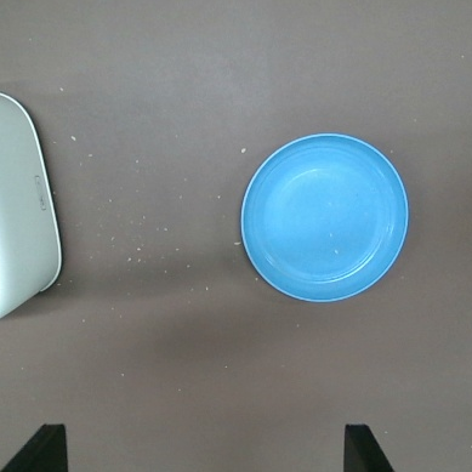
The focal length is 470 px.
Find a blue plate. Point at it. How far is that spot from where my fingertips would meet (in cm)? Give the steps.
Where the fingertips would meet: at (207, 433), depth ≈ 16.4 cm
Blue plate: at (325, 203), depth ≈ 56.5 cm
Forward = object depth - fingertip depth = 56.5 - 16.4 = 40.1 cm
Right of the fingertips ≈ 11.7 cm
Down from the fingertips ≈ -12.6 cm
Total distance = √(forward² + right² + down²) = √(40.1² + 11.7² + (-12.6)²) = 43.6 cm
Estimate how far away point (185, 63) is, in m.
0.532
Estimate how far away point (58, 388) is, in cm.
60.3
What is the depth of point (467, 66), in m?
0.549
